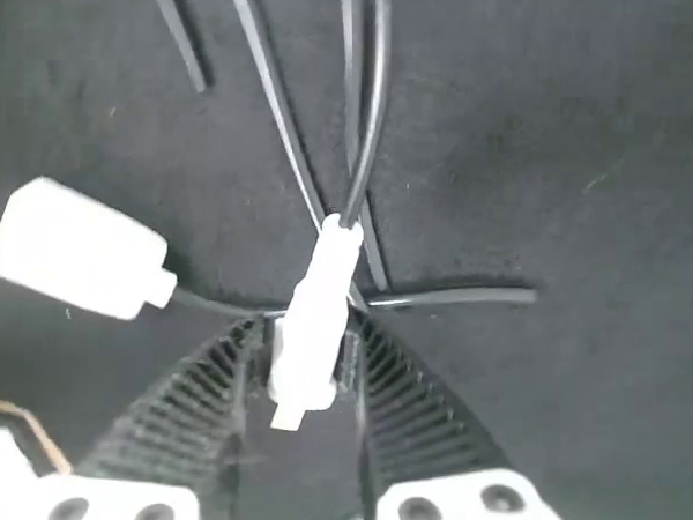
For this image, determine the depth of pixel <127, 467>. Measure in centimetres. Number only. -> 8.1
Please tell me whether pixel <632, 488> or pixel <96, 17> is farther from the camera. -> pixel <632, 488>
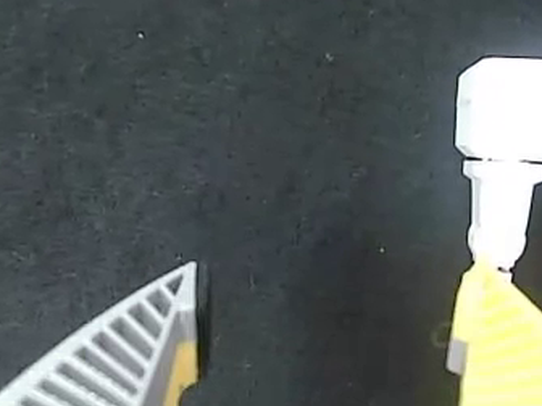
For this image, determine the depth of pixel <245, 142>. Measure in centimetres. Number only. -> 17.3
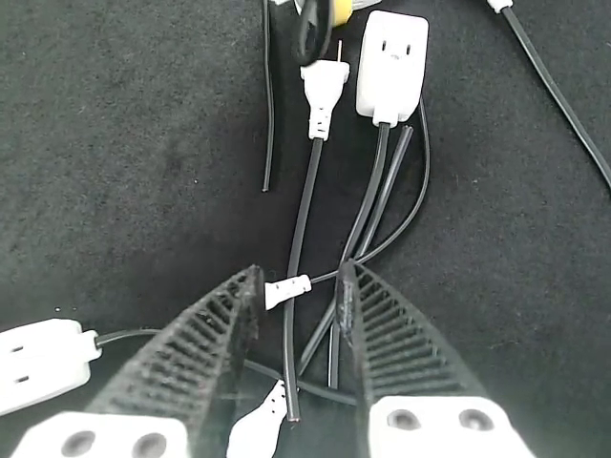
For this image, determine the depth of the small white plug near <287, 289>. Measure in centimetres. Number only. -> 18.5
